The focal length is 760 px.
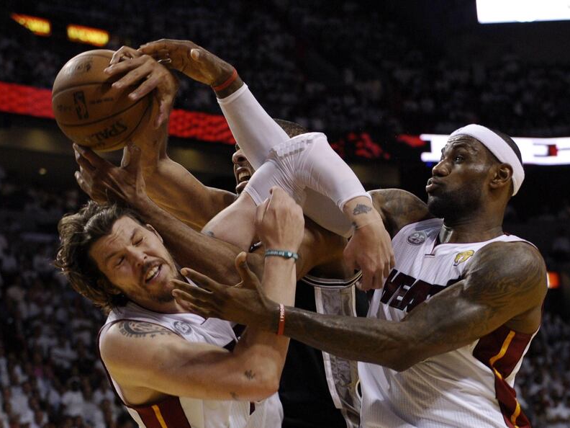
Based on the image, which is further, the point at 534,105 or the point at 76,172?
the point at 534,105

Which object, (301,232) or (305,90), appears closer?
(301,232)

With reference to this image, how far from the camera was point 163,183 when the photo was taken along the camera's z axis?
380 cm

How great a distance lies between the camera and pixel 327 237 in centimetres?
329

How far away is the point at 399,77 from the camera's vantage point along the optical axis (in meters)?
16.5

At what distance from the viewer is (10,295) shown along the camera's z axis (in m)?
9.83

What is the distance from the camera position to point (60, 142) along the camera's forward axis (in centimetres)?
1239

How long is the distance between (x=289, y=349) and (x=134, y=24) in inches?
461

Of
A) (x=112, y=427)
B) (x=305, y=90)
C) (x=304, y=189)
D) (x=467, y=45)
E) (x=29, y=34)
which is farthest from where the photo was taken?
(x=467, y=45)

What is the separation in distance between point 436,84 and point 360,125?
2.98 m

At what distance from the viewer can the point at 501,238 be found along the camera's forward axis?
317 centimetres

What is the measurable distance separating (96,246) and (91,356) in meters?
7.26

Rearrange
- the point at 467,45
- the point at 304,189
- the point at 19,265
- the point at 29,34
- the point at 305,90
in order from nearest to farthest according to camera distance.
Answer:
the point at 304,189, the point at 19,265, the point at 29,34, the point at 305,90, the point at 467,45

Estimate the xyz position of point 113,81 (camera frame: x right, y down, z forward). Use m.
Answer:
(-0.66, -0.51, 2.90)

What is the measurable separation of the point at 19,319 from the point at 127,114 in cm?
739

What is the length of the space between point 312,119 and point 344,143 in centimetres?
85

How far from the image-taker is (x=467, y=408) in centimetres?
290

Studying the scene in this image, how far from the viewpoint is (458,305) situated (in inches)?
110

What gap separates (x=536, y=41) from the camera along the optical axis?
1820cm

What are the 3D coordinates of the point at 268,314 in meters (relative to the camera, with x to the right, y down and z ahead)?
(-0.06, 0.33, 2.48)

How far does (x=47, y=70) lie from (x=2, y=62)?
70 cm

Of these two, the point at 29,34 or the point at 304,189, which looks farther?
the point at 29,34

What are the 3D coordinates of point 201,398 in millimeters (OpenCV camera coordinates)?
(-281, 623, 2559)
